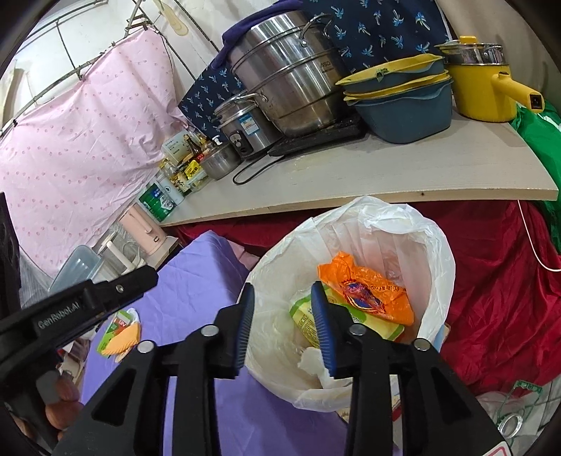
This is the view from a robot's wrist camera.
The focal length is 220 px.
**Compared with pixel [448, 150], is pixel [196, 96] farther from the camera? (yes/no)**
yes

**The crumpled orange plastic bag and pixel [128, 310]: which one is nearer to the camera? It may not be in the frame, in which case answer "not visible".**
the crumpled orange plastic bag

